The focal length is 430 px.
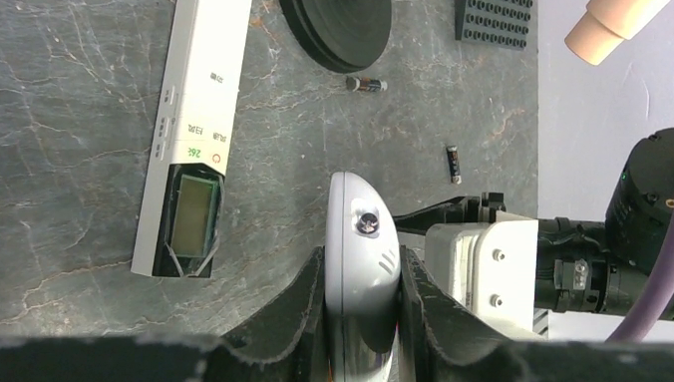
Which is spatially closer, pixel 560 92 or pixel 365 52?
pixel 365 52

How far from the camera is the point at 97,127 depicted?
0.652ft

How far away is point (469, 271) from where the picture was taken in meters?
0.175

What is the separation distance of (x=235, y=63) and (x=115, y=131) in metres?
0.066

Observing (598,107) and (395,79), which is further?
(598,107)

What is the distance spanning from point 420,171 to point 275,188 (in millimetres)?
184

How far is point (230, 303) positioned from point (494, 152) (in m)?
0.437

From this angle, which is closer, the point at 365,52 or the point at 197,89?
the point at 197,89

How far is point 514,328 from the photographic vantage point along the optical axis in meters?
0.177

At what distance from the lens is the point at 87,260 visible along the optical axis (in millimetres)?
194

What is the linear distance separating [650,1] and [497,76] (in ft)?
1.266

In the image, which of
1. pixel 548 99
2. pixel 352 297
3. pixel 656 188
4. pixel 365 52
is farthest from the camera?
pixel 548 99

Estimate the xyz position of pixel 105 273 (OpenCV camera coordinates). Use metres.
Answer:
(-0.104, 0.037, 0.200)

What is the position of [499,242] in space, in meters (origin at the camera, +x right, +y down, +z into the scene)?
(0.068, 0.022, 0.174)

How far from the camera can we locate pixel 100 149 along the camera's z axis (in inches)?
7.85

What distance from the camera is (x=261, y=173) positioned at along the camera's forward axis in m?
0.268

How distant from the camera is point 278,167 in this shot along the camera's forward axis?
0.279 meters

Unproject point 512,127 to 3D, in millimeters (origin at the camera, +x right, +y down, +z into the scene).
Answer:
(265, -96, 629)

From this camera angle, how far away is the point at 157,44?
220 mm

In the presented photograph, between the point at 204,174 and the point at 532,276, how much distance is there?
0.518ft

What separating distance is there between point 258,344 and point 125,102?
0.174 meters

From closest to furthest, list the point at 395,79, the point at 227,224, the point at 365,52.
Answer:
1. the point at 227,224
2. the point at 365,52
3. the point at 395,79

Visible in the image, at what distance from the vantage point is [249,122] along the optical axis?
10.30 inches
